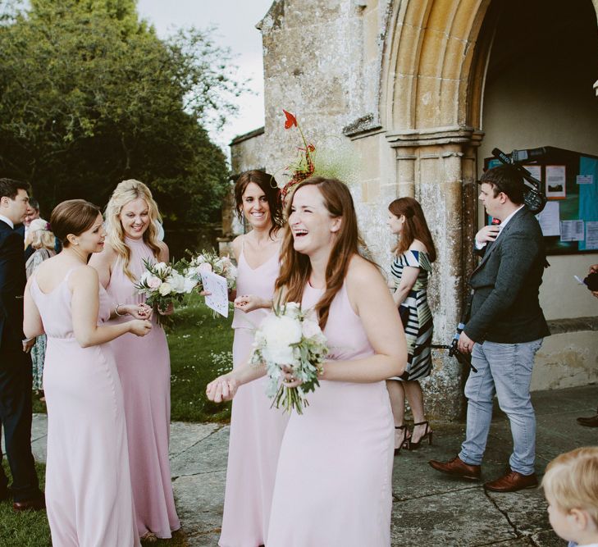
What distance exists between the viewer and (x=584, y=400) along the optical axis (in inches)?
251

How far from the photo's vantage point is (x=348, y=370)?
2311 millimetres

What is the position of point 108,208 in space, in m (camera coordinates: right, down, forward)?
(-1.20, -0.41, 3.99)

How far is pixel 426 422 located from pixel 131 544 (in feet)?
8.83

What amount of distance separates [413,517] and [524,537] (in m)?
0.67

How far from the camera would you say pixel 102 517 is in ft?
10.8

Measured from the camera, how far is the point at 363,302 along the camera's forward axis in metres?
2.36

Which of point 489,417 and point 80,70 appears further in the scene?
point 80,70

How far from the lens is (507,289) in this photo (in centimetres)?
407

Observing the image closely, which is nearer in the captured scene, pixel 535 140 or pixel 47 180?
pixel 535 140

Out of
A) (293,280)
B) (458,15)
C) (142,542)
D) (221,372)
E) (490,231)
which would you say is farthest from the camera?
(221,372)

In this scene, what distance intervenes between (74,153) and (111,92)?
256cm

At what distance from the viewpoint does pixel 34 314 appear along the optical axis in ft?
11.8

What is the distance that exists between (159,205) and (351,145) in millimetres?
17491

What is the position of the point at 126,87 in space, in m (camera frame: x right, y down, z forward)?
(-5.21, -5.63, 19.11)

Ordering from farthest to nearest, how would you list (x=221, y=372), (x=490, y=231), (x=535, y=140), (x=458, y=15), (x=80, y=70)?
(x=80, y=70)
(x=221, y=372)
(x=535, y=140)
(x=458, y=15)
(x=490, y=231)

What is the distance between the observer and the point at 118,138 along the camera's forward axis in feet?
66.5

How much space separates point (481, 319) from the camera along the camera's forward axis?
4152mm

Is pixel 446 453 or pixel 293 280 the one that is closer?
pixel 293 280

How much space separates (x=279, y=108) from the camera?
6793mm

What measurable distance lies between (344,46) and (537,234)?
3.13m

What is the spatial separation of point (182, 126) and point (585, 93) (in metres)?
15.7

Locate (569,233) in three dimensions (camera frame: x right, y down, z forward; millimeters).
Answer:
(2969, -441, 6934)
